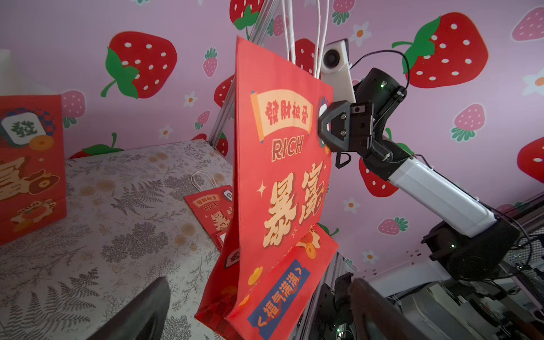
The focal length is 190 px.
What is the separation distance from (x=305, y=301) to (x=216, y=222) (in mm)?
428

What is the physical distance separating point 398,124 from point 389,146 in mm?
351

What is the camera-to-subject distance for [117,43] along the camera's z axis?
0.425 metres

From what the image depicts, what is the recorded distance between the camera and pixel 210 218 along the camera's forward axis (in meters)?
0.573

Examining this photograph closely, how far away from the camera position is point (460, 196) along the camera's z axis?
327 mm

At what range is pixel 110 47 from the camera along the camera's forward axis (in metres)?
0.416

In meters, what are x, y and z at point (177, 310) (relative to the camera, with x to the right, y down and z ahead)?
(-0.193, 0.268, 0.372)

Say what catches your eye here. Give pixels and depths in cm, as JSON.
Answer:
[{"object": "bag", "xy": [282, 177], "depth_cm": 16.7}]

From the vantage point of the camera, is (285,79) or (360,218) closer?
(285,79)

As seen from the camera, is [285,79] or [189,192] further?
[189,192]

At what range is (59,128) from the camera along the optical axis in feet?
0.909

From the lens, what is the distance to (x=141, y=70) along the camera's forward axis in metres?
0.497

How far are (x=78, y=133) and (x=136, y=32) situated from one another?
0.895 feet

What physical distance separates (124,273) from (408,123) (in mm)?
821

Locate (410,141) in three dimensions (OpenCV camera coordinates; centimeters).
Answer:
(42.7, -8.1, 60.6)

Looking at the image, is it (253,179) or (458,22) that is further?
(458,22)

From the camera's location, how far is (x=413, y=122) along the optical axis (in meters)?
0.593

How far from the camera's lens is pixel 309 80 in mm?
184
